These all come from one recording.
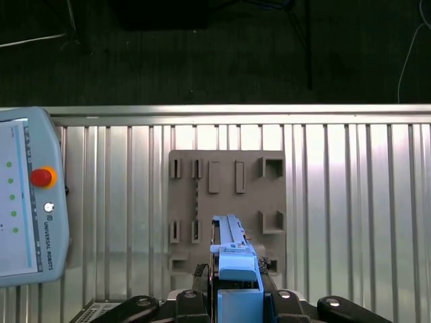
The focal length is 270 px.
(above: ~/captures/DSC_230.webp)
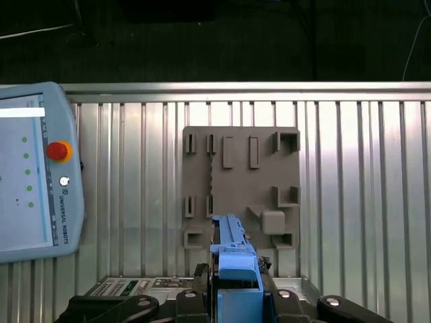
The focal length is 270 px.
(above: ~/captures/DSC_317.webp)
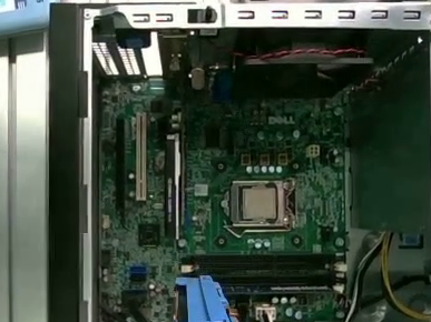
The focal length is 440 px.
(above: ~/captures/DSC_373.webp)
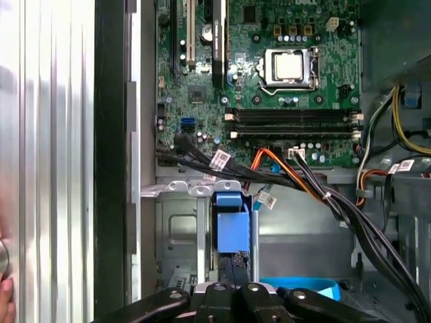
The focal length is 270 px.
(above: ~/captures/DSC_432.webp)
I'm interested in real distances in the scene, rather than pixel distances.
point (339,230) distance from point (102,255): 28.7 centimeters
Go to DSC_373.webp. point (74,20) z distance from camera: 29.1 centimeters
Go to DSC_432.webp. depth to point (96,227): 15.9 centimeters
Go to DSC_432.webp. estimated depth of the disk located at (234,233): 17.7 centimeters
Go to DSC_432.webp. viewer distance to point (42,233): 33.3 centimeters
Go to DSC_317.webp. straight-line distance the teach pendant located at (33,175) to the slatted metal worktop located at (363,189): 57.8 centimeters
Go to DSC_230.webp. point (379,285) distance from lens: 47.4 centimeters
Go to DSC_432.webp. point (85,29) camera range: 33.8 centimeters
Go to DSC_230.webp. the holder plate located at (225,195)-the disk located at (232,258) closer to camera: the disk
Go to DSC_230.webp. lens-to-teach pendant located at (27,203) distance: 44.2 centimeters
